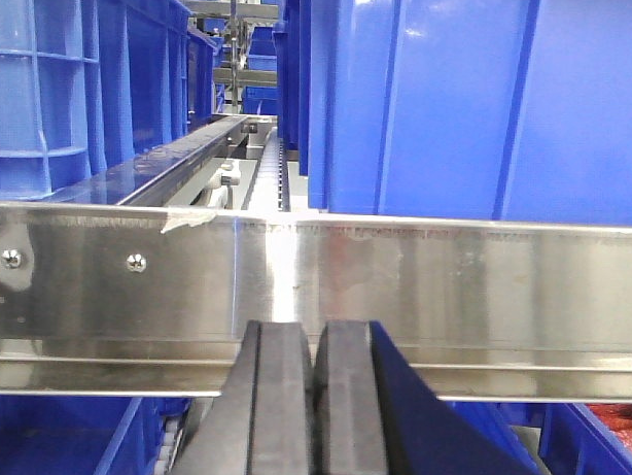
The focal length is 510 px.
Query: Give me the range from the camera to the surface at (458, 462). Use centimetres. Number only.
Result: 7.1
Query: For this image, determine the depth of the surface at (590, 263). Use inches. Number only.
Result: 9.9
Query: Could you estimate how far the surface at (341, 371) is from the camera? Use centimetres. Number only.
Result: 9.8
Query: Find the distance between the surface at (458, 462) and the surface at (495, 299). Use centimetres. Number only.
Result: 19.7
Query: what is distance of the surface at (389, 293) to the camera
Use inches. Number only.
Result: 9.9
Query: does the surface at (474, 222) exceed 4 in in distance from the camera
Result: yes
